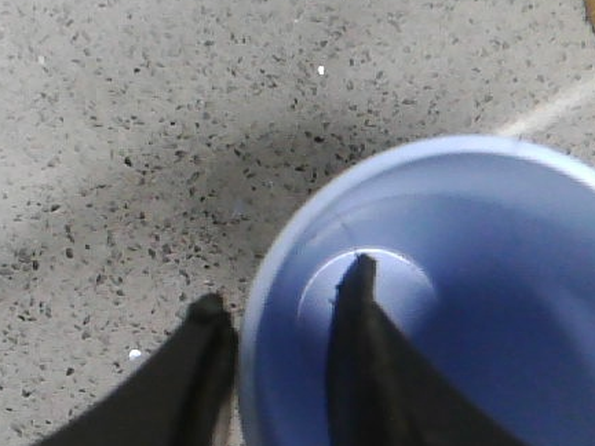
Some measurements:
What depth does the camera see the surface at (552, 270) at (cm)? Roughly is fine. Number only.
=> 14
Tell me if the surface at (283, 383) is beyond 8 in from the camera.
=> Nope.
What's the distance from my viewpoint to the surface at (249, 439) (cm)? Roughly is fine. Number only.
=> 11
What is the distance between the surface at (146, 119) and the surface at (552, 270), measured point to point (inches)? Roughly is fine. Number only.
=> 5
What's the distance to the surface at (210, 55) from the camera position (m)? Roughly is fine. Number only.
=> 0.22
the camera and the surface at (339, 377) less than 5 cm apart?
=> Nope.
